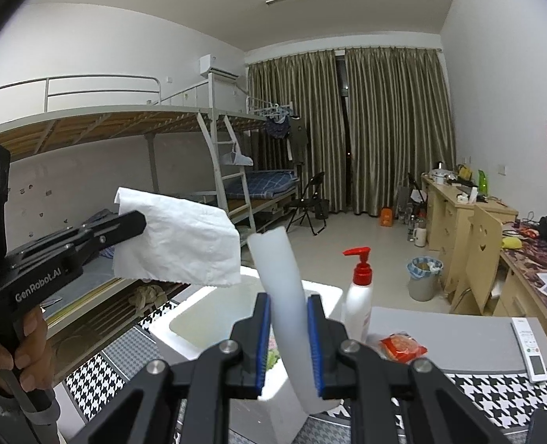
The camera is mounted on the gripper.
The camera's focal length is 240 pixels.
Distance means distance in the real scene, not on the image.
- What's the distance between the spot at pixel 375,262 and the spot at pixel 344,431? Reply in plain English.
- From the spot at pixel 375,262 to the spot at pixel 344,431 it is 2.14 m.
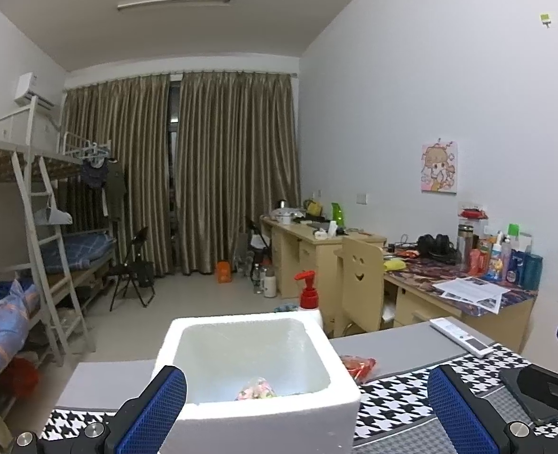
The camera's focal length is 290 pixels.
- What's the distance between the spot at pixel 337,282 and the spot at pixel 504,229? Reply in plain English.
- From the spot at pixel 337,282 to the spot at pixel 504,229 it is 1.14 m.
